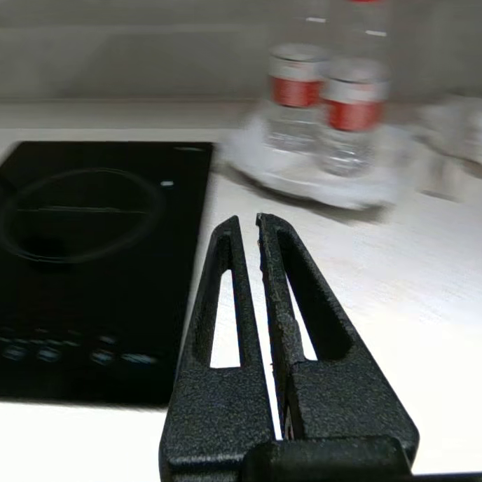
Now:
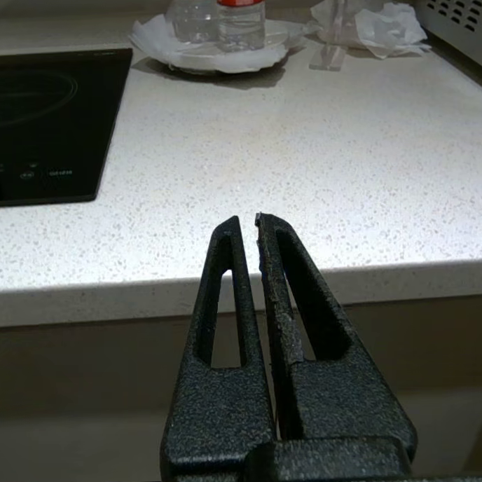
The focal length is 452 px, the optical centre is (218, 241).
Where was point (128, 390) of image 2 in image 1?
out of view
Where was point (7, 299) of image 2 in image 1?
out of view
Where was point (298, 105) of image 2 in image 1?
[410, 259]
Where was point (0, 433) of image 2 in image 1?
out of view
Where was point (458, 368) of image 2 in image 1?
out of view
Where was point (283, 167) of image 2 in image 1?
[398, 377]
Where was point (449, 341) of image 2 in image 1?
out of view
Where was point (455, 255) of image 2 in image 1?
out of view
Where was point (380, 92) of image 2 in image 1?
out of view
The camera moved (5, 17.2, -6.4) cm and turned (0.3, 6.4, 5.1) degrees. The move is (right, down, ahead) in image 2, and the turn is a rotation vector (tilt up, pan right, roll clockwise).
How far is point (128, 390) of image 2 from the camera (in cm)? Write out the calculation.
Same point in image 1: out of view, so can't triangulate
Estimated depth ≈ 44.3 cm
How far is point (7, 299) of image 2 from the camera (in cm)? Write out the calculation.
Same point in image 1: out of view, so can't triangulate
Estimated depth ≈ 32.6 cm
